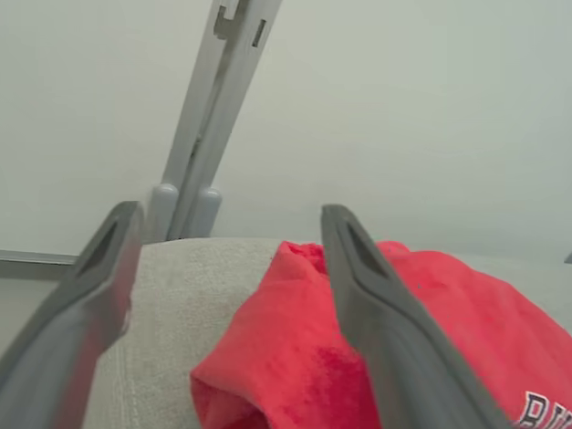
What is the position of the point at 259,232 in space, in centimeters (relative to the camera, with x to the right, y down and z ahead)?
(-4.2, 2.8, 70.5)

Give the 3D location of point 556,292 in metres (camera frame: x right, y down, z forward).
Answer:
(0.270, 0.077, 0.499)

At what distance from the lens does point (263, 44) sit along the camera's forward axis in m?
0.53

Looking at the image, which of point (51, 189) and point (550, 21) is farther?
point (550, 21)

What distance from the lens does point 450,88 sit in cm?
65.6

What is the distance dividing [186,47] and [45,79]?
0.543 ft

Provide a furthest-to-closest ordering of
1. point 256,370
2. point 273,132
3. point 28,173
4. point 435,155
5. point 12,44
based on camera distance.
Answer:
point 435,155, point 273,132, point 28,173, point 12,44, point 256,370

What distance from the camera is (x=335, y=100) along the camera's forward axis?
606 mm

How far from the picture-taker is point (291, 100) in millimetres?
584

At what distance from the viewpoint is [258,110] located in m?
0.58

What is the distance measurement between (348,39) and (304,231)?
1.012 ft

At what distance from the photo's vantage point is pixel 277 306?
0.655 feet

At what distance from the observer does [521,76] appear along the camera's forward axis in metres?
0.69

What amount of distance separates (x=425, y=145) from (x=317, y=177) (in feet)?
0.56

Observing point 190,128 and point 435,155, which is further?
point 435,155

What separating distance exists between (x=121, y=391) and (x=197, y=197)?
38.0 cm

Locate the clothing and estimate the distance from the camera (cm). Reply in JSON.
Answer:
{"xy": [305, 389], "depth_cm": 16.8}

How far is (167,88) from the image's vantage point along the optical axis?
517mm
